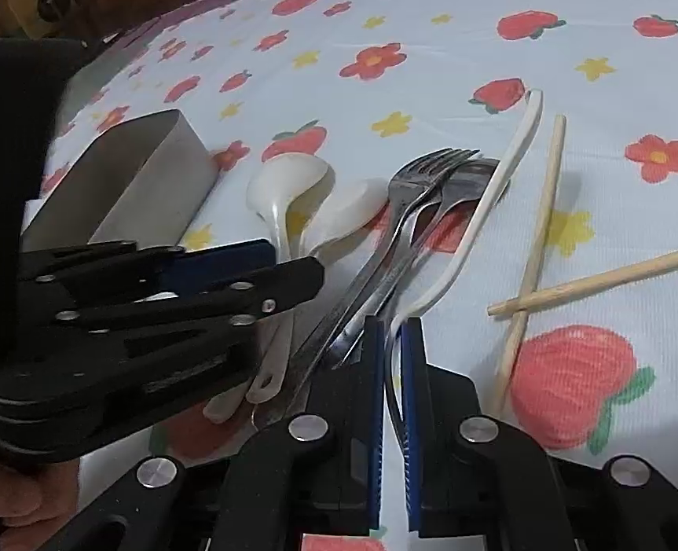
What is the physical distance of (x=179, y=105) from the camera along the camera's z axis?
0.475 meters

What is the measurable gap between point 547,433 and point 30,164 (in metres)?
0.173

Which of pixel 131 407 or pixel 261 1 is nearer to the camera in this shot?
pixel 131 407

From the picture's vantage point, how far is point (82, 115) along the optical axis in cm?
66.1

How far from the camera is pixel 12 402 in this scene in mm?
92

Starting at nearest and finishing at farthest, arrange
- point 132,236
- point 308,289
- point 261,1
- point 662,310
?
point 662,310 → point 308,289 → point 132,236 → point 261,1

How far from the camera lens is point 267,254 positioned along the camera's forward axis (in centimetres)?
22.0

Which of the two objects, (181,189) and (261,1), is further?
(261,1)

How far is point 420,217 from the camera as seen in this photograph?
0.222m

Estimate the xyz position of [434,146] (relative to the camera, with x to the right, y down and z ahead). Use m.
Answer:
(0.054, -0.073, 0.264)

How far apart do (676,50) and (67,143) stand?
2.336ft

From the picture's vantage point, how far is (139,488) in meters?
0.068

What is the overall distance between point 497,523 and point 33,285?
16.2cm

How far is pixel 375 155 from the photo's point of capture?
280mm

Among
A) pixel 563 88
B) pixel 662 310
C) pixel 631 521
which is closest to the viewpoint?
pixel 631 521

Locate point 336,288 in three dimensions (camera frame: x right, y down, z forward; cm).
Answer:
(-0.1, 0.6, 23.1)

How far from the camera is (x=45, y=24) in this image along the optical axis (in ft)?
5.085

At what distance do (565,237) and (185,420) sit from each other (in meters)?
0.194

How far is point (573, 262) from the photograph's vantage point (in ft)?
0.603

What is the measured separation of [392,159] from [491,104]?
7.0 centimetres

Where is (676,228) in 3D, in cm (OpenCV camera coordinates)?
(14.2, -1.6, 16.8)

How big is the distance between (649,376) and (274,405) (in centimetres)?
14.7
